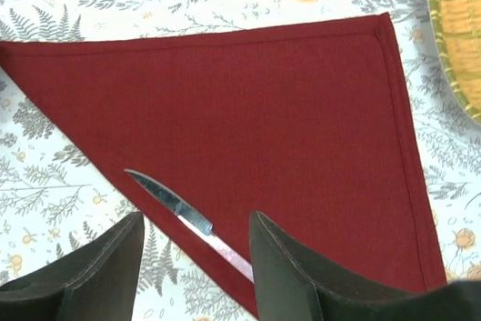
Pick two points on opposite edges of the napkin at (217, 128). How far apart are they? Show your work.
Physical size ≈ 29.1 cm
Edge pixels: (210, 33), (229, 293)
Size in pixels = √((229 − 210)² + (293 − 33)²) = 261 px
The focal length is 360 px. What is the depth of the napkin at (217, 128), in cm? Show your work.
Depth = focal length × physical size / size in pixels = 360 × 29.1 / 261 = 40.1 cm
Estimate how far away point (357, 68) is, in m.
0.39
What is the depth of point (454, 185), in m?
0.36
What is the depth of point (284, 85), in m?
0.40
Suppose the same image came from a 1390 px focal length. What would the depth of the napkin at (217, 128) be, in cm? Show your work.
Depth = focal length × physical size / size in pixels = 1390 × 29.1 / 261 = 155.0 cm
